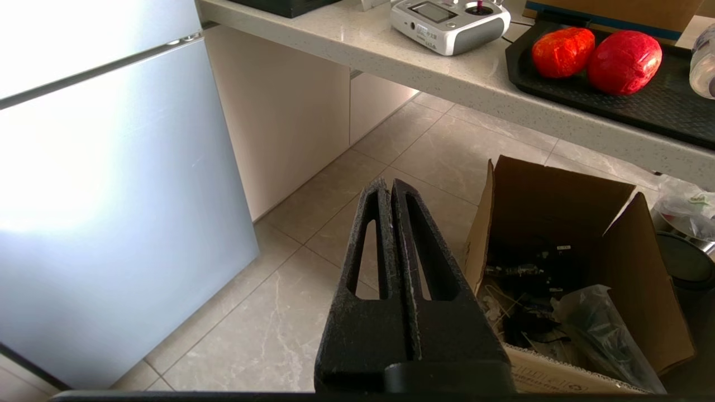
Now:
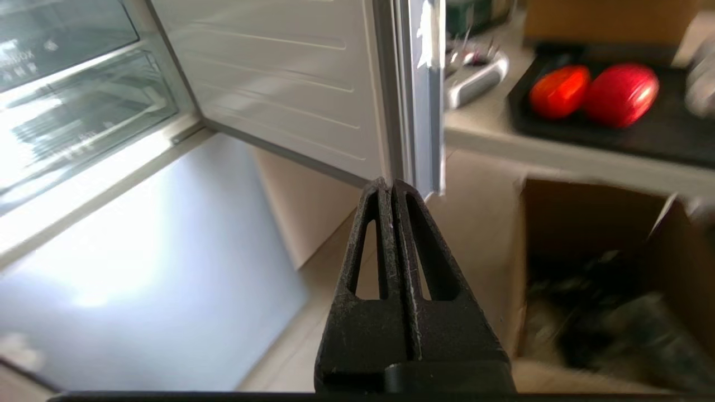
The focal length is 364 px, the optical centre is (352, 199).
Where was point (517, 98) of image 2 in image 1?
[517, 53]
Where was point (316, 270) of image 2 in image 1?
[272, 226]
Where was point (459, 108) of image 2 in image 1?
[454, 56]
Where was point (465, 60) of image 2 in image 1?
[467, 6]
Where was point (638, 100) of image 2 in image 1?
[645, 67]
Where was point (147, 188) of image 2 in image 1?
[85, 95]
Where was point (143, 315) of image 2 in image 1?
[69, 242]
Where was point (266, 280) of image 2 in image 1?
[217, 227]
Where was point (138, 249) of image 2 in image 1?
[68, 166]
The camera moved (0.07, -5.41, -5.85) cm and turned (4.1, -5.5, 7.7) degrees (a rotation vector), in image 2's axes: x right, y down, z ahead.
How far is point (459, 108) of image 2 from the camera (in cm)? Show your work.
In image 1: (454, 56)
Lens distortion: small
With the camera's turn undone = (454, 56) rotated by (-4.1, 5.5, -7.7) degrees = (471, 67)
Disparity in y = 67 - 108 = -41 px
Pixels from centre = 67 - 199 = -132 px
Depth = (focal length * move down - pixels from centre * move ahead) / disparity = (364 * (-5.41) - (-132) * (-5.85)) / (-41) = (-1969.24 - 772.2) / (-41) = -2741.44 / (-41) = 66.9 cm
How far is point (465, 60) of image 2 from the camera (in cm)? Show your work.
In image 1: (467, 6)
Lens distortion: small
With the camera's turn undone = (467, 6) rotated by (-4.1, 5.5, -7.7) degrees = (476, 17)
Disparity in y = 17 - 60 = -43 px
Pixels from centre = 17 - 199 = -182 px
Depth = (focal length * move down - pixels from centre * move ahead) / disparity = (364 * (-5.41) - (-182) * (-5.85)) / (-43) = (-1969.24 - 1064.7) / (-43) = -3033.94 / (-43) = 70.6 cm
